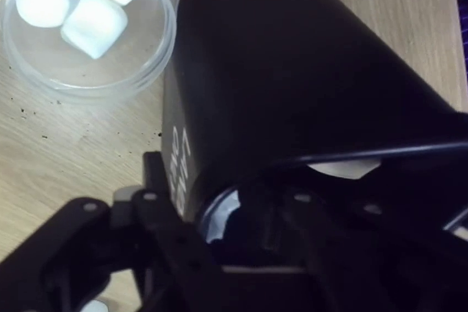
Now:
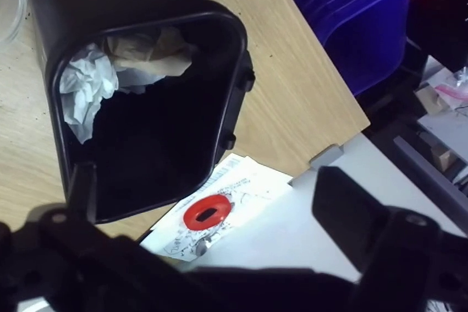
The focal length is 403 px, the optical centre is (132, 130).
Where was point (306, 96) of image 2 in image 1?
hidden
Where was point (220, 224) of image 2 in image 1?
hidden
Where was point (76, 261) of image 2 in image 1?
on the gripper
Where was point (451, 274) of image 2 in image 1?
on the gripper
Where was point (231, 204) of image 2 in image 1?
hidden
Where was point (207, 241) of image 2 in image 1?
hidden
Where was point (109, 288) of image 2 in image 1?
on the gripper
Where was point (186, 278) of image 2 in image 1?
on the gripper
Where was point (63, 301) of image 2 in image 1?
on the gripper
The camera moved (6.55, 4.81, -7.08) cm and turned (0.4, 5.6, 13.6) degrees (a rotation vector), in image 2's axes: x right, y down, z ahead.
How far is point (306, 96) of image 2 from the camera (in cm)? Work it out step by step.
Same point in image 1: hidden, so can't triangulate
Depth ~ 61.7 cm
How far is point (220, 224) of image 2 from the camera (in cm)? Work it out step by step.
Same point in image 1: hidden, so can't triangulate
Depth ~ 85.4 cm
